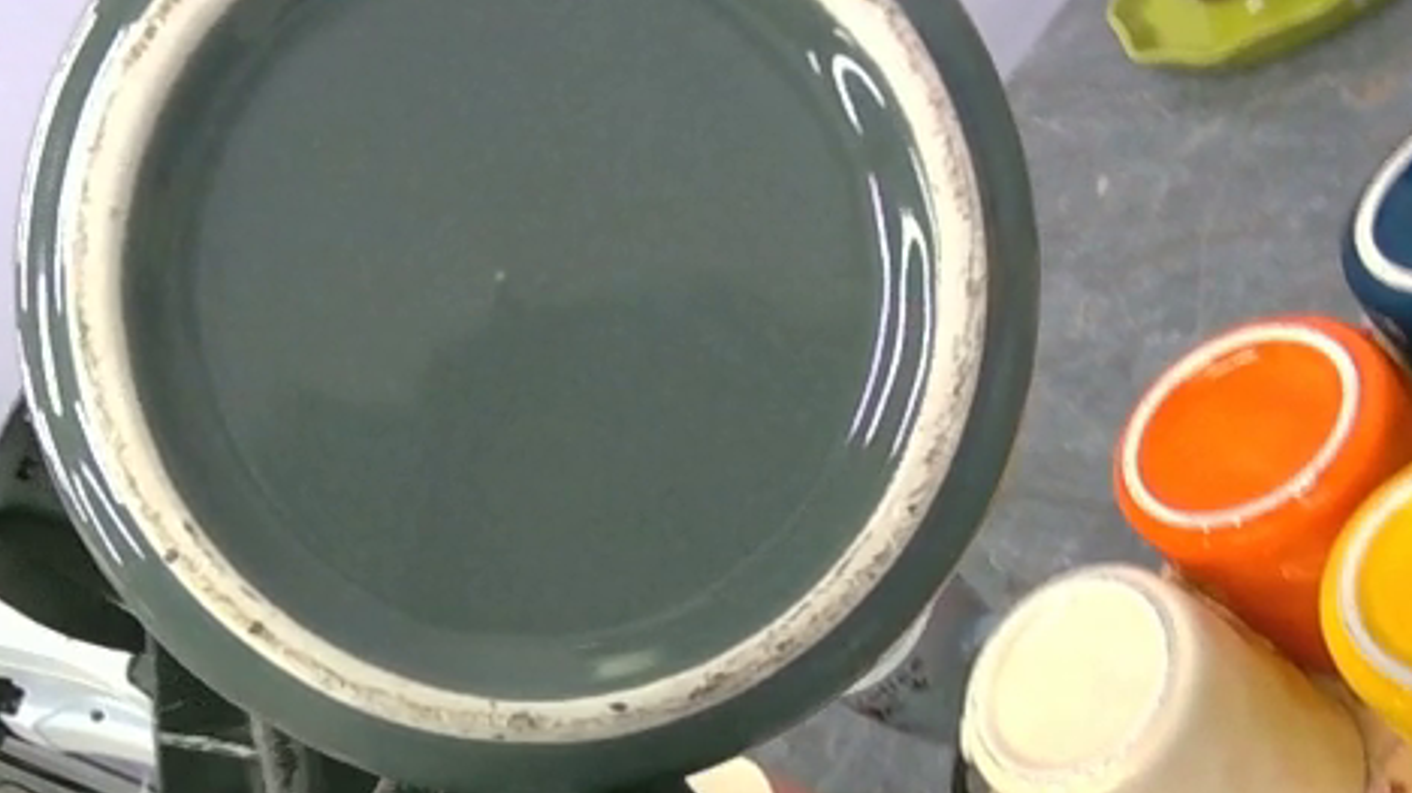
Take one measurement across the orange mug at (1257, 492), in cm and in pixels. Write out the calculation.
True size: about 8.5 cm
Edge pixels: (1206, 591), (1345, 323)
Size in the image = sqrt((1345 - 1206)^2 + (591 - 323)^2) = 302 px
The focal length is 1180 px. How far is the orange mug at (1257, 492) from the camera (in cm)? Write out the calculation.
Depth = focal length * true size / size in the image = 1180 * 8.5 / 302 = 33.2 cm
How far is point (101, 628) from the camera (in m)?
0.382
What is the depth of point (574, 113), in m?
0.090
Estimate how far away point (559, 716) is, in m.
0.093
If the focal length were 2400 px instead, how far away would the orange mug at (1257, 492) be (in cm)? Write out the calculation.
Depth = focal length * true size / size in the image = 2400 * 8.5 / 302 = 67.5 cm
